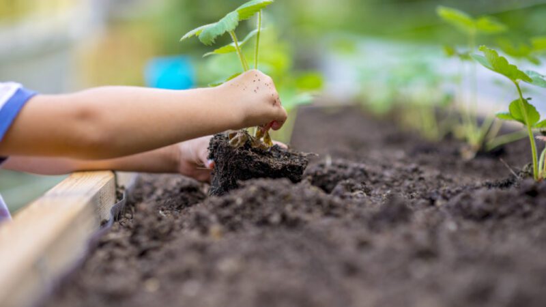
The clump of soil at (251, 164) or the strawberry seedling at (471, 35): which one's larger?
the strawberry seedling
How long is the plant stem at (473, 85) from one end to the other?
6.6 in
Say which is nearer to the lens: the plant stem at (473, 85) or the clump of soil at (251, 164).
the clump of soil
